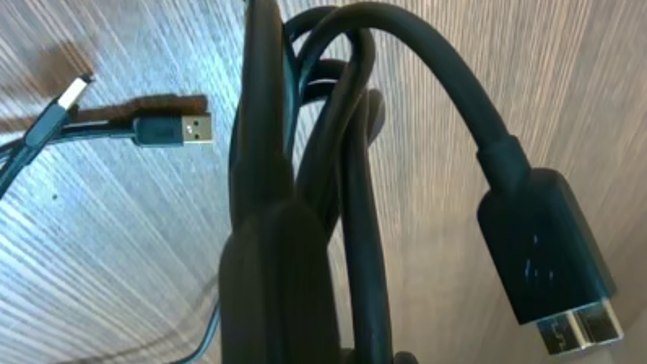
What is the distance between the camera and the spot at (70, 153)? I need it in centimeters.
Estimated at 23.3 centimeters.
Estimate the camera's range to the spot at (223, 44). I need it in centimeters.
That's 20.9 centimeters.
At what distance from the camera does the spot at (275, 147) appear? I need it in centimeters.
Roughly 7.8 centimeters from the viewpoint.
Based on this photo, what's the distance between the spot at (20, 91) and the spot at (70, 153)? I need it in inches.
About 1.4 inches apart.
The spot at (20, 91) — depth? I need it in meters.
Depth: 0.205 meters.
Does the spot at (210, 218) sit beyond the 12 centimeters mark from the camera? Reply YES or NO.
YES.
